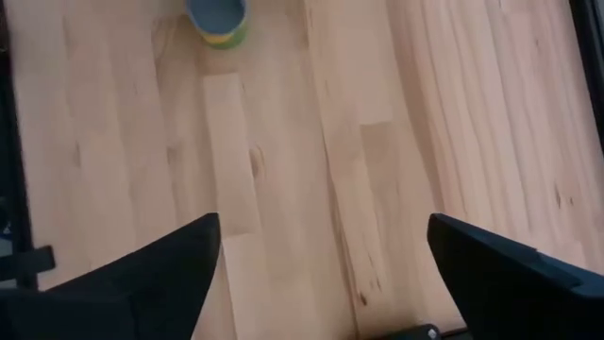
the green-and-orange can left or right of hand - left
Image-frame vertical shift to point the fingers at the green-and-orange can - up
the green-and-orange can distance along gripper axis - 0.297 meters
